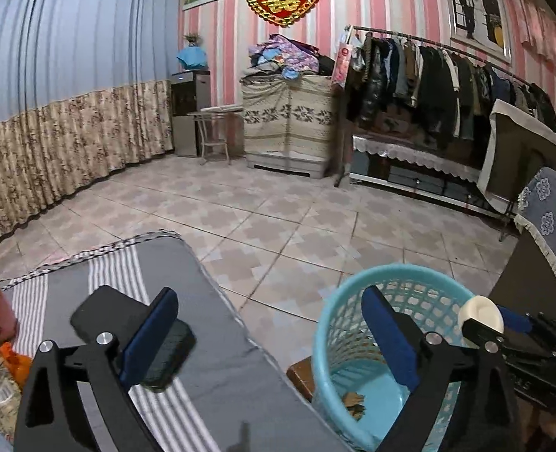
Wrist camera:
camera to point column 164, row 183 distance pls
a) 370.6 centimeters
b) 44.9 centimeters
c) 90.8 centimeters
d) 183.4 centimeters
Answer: d
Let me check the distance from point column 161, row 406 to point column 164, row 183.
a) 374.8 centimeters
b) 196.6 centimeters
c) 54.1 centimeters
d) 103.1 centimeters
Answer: b
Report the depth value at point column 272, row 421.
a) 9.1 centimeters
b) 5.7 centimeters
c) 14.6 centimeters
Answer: c
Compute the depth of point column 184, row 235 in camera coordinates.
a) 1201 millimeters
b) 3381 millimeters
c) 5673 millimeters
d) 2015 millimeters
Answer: a
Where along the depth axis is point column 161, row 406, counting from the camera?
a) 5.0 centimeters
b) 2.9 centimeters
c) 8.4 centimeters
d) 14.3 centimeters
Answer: d
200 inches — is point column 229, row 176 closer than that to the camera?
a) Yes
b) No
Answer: a
